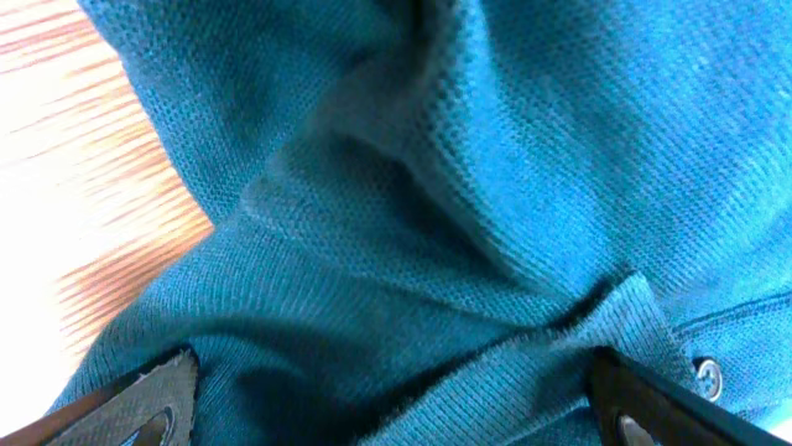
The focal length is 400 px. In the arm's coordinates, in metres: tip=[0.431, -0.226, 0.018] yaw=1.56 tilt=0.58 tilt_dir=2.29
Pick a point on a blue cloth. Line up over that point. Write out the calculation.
Blue cloth: pixel (485, 172)
Spot straight below the gripper: (392, 366)
Error right in the image ≈ 0.007 m
Error up in the image ≈ 0.044 m
Image right, in the arm's axes = (cos(yaw), sin(yaw)) = (cos(1.56), sin(1.56)) = (0.011, 1.000)
Image up, in the arm's axes = (-sin(yaw), cos(yaw)) = (-1.000, 0.011)
Move = error right × image right + error up × image up = 0.007 × (0.011, 1.000) + 0.044 × (-1.000, 0.011) = (-0.044, 0.007) m
New position = tip + move = (0.431, -0.226) + (-0.044, 0.007) = (0.387, -0.219) m
Length of the move = √((-0.044)² + 0.007²) = 0.045 m
Lined up before moving (within 0.02 m)? 0.045 ≥ 0.02, so no
